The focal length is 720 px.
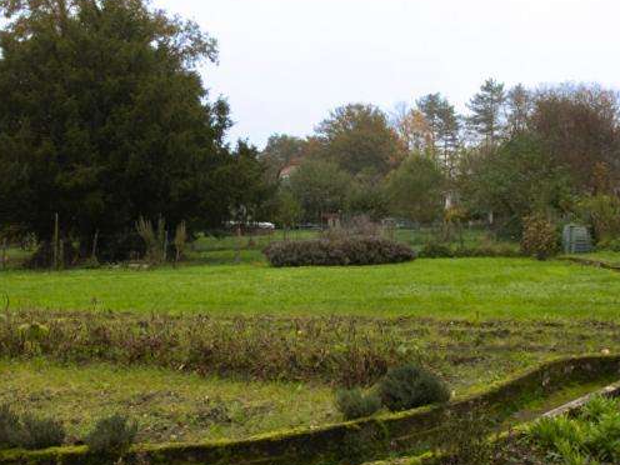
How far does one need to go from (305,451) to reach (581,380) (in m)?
3.72

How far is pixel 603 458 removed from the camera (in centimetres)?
470

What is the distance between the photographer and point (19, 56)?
26726 millimetres

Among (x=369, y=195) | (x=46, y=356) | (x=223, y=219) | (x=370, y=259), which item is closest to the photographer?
(x=46, y=356)

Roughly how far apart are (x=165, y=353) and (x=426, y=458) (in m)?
4.38

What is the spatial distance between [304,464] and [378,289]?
11.0 metres

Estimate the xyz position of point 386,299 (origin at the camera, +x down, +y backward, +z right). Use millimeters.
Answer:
(1261, -13843, 1466)

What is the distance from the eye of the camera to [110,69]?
90.0 ft

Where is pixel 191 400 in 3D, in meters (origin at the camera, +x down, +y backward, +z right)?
(1.52, -6.57, -1.08)

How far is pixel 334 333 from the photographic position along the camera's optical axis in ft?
28.8

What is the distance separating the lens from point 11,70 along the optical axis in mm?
26699

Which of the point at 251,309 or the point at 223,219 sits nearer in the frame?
the point at 251,309

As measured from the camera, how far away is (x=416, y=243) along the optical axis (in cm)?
3059

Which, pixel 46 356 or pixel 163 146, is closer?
pixel 46 356

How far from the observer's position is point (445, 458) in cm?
457

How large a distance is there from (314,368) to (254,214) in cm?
2522

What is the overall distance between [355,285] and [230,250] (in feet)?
48.8

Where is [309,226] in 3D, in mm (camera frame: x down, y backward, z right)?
(-390, -42185, -60)

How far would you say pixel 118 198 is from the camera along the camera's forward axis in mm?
26819

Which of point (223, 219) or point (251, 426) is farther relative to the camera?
point (223, 219)

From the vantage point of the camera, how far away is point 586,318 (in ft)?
35.1

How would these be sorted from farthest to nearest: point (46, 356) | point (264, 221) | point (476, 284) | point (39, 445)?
1. point (264, 221)
2. point (476, 284)
3. point (46, 356)
4. point (39, 445)

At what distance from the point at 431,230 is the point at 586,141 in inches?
560
